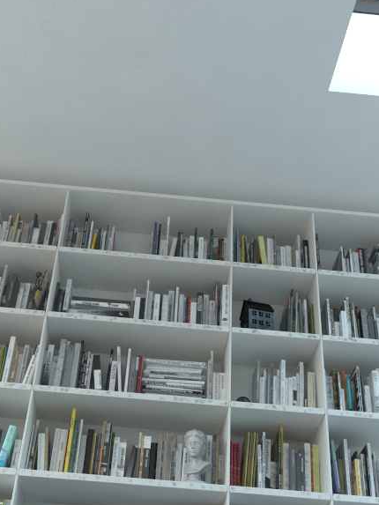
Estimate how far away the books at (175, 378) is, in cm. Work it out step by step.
Edges: (146, 378), (204, 379)
Real span ≈ 26.5 cm
Span in pixels = √((204 - 146)² + (379 - 378)²) = 58 px
Focal length ≈ 780 px
Depth = focal length × real span / span in pixels = 780 × 26.5 / 58 = 356.4 cm
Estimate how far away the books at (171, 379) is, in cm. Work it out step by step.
Edges: (146, 378), (204, 380)
Real span ≈ 26.3 cm
Span in pixels = √((204 - 146)² + (380 - 378)²) = 58 px
Depth = focal length × real span / span in pixels = 780 × 26.3 / 58 = 353.7 cm
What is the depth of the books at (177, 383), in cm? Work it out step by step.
Edges: (144, 384), (204, 383)
Real span ≈ 27.8 cm
Span in pixels = √((204 - 144)² + (384 - 383)²) = 60 px
Depth = focal length × real span / span in pixels = 780 × 27.8 / 60 = 361.4 cm
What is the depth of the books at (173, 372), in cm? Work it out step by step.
Edges: (149, 372), (204, 372)
Real span ≈ 25.5 cm
Span in pixels = 204 - 149 = 55 px
Depth = focal length × real span / span in pixels = 780 × 25.5 / 55 = 361.6 cm
